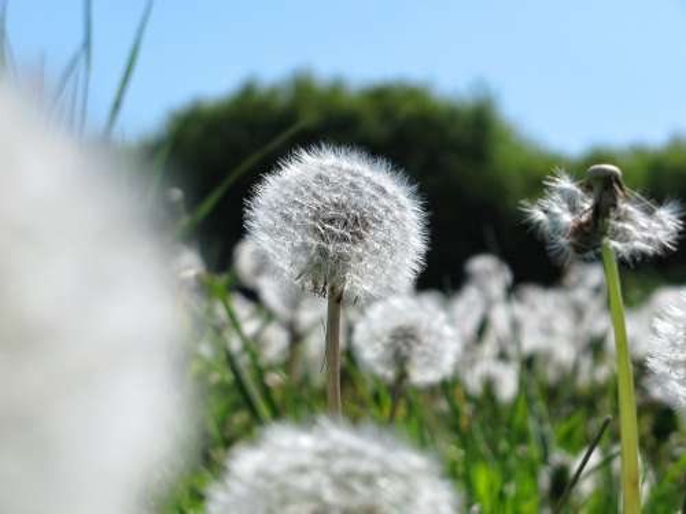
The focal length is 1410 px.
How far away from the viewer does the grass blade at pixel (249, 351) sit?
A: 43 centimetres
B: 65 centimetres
A
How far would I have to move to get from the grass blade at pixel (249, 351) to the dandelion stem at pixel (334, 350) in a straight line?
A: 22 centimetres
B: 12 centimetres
B
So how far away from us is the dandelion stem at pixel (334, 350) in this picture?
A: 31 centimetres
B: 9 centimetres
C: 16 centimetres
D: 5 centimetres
A
